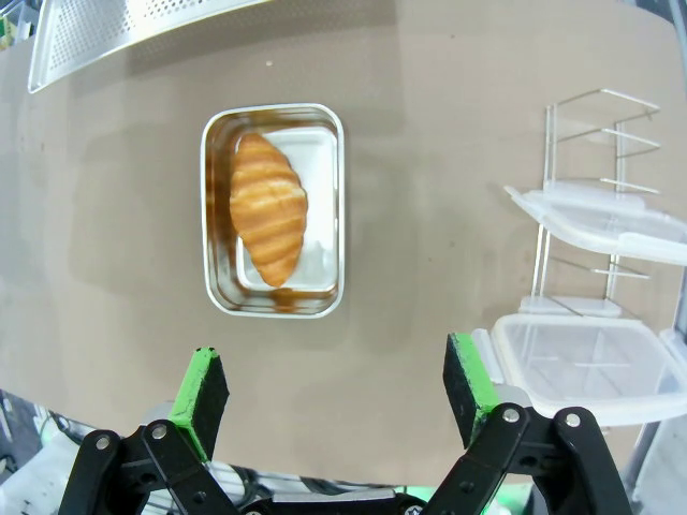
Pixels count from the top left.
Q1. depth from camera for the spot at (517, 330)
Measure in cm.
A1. Roughly 32.5 centimetres.

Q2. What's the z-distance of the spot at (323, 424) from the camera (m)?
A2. Maybe 0.418 metres.

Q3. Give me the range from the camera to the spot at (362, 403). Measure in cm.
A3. Roughly 40.8 centimetres from the viewpoint.

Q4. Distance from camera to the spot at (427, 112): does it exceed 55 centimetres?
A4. Nope

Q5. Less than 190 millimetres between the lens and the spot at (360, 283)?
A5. Nope

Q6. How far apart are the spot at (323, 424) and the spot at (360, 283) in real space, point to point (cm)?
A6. My estimate is 17.0 centimetres.

